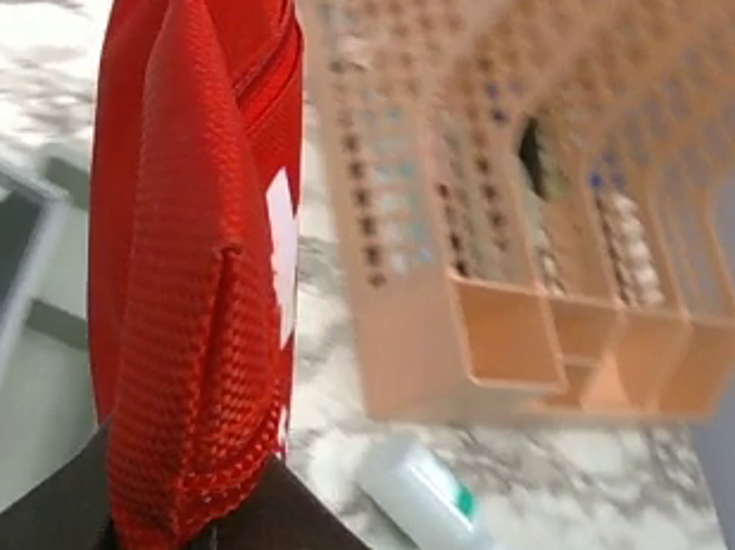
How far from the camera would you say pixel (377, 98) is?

62.3 cm

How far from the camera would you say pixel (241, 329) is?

8.1 cm

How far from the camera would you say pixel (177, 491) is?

8.1 cm

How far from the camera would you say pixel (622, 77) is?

68.4 cm

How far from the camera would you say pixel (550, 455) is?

69.4 cm

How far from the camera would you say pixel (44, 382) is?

45.0 cm

